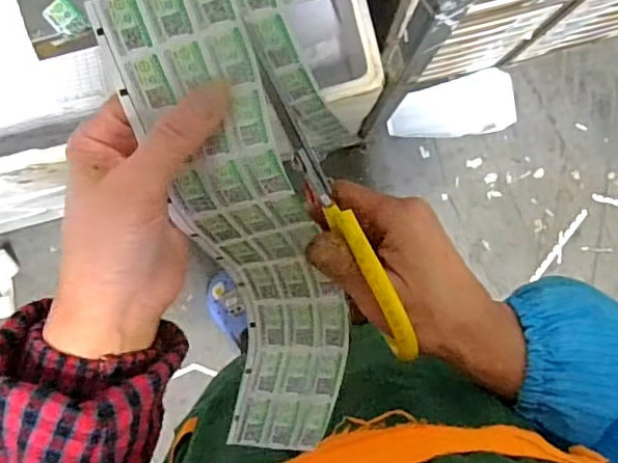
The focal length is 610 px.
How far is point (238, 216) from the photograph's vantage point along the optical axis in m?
0.31

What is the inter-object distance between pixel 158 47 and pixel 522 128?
1.23m

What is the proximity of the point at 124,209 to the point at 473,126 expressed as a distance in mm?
1194

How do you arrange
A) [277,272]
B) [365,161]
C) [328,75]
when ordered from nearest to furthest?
[277,272] < [328,75] < [365,161]

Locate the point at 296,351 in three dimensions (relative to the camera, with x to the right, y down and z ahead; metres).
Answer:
(-0.007, 0.070, 0.358)

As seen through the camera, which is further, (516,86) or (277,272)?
(516,86)

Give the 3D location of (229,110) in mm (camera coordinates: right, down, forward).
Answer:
(-37, -56, 282)

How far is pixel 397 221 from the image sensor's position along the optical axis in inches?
12.53

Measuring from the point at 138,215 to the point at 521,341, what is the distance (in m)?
0.21

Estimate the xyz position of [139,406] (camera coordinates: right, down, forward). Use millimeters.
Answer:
(-79, 81, 284)

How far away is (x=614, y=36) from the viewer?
135.9cm

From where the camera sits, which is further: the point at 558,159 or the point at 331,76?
the point at 558,159

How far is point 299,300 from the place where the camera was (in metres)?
0.36

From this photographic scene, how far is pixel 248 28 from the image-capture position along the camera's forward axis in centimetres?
27.0

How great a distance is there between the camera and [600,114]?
4.518ft

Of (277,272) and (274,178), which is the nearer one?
(274,178)

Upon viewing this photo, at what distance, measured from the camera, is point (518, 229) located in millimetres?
1351

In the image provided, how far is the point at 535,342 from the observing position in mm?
330

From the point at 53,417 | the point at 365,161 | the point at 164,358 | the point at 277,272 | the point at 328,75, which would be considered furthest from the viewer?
the point at 365,161

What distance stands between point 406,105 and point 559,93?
35.4 centimetres

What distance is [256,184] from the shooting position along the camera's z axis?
294mm

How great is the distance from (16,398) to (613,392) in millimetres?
285

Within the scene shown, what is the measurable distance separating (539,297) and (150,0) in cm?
26.3
